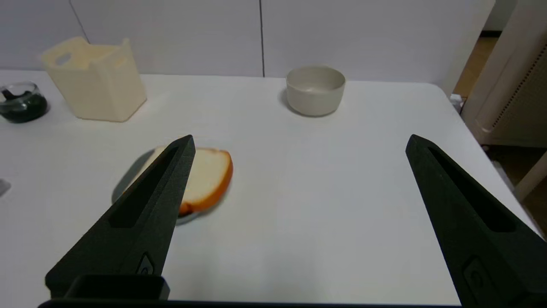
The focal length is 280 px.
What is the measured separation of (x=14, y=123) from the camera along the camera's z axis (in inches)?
20.73

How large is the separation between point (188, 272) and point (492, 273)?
0.970 feet

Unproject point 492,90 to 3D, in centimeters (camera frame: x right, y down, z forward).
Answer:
(97.4, -30.3, 123.6)

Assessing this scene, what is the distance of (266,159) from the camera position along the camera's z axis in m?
0.448

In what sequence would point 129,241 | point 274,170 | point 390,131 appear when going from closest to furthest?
point 129,241 → point 274,170 → point 390,131

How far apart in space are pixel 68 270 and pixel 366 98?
0.601 metres

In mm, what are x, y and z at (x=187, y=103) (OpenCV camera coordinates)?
(-184, -113, 581)

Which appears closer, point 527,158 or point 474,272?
point 474,272

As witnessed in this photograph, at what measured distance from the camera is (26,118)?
0.524 m

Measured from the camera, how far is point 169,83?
0.647 meters

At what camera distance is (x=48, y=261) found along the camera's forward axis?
318 millimetres

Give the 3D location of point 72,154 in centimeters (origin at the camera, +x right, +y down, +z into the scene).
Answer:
(-33.8, -0.6, 45.8)

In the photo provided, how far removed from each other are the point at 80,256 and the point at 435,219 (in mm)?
113

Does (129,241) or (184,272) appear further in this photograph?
(184,272)

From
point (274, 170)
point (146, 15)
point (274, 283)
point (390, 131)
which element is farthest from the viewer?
point (146, 15)

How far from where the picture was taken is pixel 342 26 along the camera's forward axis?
55.9cm

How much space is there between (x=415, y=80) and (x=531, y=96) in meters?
0.886

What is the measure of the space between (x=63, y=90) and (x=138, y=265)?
1.776ft

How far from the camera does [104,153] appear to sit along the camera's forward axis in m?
0.461

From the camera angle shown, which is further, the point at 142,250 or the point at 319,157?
the point at 319,157

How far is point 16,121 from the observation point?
52.1cm

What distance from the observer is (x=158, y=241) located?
0.088 m

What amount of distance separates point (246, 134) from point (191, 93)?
201 mm
